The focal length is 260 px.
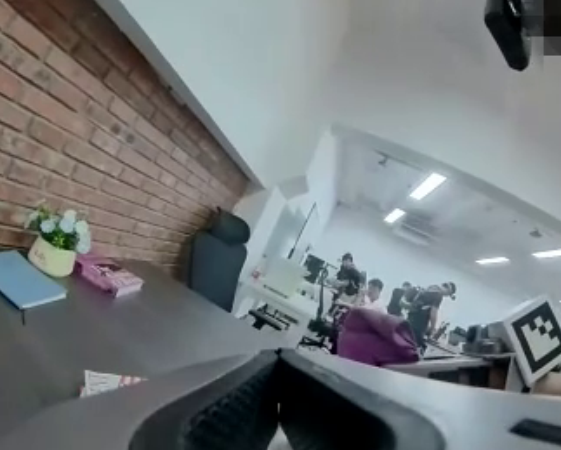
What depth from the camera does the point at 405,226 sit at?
471.7 cm

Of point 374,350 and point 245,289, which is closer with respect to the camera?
point 374,350

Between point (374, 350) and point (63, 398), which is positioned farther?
point (63, 398)

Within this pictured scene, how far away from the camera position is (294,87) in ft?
5.067

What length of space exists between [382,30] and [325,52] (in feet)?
2.455

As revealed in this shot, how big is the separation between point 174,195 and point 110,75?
2.009 feet

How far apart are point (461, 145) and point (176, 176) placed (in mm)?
1899

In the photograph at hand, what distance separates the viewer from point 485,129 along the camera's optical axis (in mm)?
1644

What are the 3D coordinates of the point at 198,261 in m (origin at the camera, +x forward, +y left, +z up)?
(1.352, 0.435, -0.195)

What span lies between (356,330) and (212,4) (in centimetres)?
96.0

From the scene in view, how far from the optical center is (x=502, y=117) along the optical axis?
1627 mm

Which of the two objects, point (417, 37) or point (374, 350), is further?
point (417, 37)

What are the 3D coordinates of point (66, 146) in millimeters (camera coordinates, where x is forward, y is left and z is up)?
(593, 597, 221)

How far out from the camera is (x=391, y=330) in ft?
0.791

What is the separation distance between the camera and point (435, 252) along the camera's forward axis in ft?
14.764

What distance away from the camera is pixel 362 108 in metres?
1.859

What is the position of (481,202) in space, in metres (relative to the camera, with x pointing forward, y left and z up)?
(3.562, -3.171, 0.353)

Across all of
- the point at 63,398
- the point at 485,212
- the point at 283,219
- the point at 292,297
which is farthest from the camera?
the point at 485,212

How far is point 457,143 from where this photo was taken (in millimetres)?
1669

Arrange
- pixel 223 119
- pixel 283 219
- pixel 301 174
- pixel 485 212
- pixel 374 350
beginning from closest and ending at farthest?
pixel 374 350 < pixel 223 119 < pixel 301 174 < pixel 283 219 < pixel 485 212

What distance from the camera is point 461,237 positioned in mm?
4423

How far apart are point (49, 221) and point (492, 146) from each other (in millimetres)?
2478

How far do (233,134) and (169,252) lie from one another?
684mm
